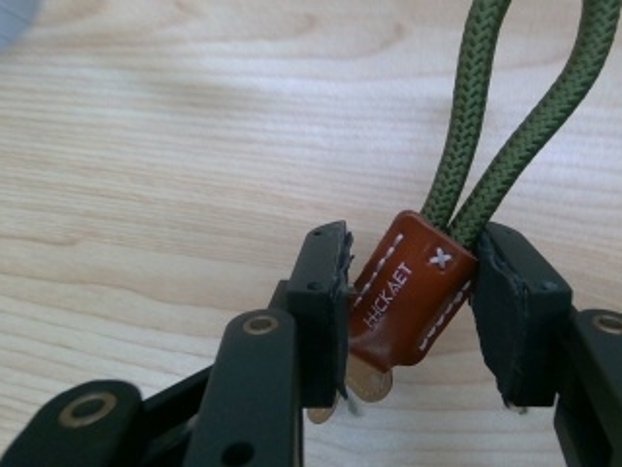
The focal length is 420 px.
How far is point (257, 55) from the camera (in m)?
0.159
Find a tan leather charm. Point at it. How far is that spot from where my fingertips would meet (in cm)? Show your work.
Where the fingertips would meet: pixel (409, 265), depth ≈ 11.2 cm
Tan leather charm: pixel (413, 285), depth ≈ 9.0 cm
Forward = object depth - fingertip depth = 9.0 - 11.2 = -2.2 cm
Right of the fingertips ≈ -0.1 cm
Down from the fingertips ≈ 0.3 cm
Total distance = √(forward² + right² + down²) = √((-2.2)² + (-0.1)² + 0.3²) = 2.2 cm
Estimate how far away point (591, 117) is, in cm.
15.3
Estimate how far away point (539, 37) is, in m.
0.153
